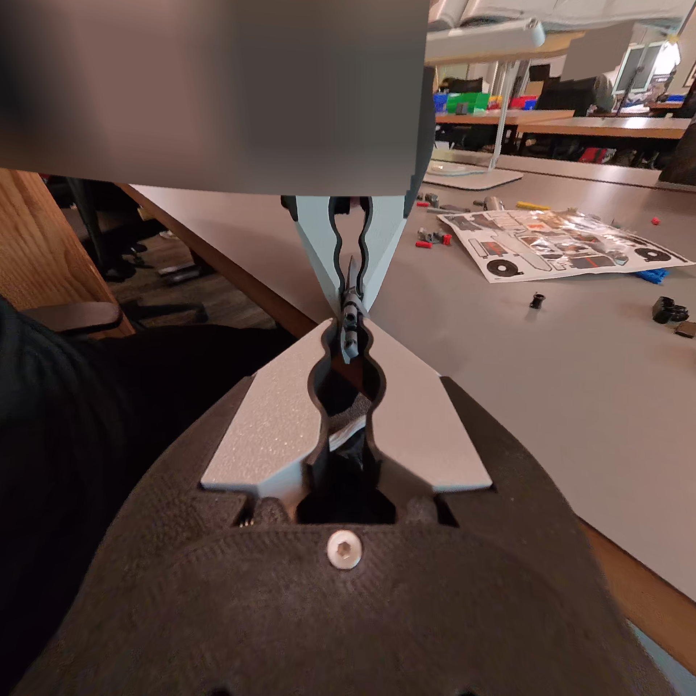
Question: Find the distance between point [335, 494] and the camera.
[A] 133 mm
[B] 276 mm
Answer: B

Question: Find the distance between point [400, 554] and the camera.
[A] 49 mm
[B] 22 mm
[C] 108 mm
Answer: A

Question: Find the distance between point [636, 472] and the camera.
[A] 113 mm
[B] 178 mm
Answer: A

Question: Find the distance between point [618, 594] and the camera.
[A] 98 mm
[B] 213 mm
Answer: A

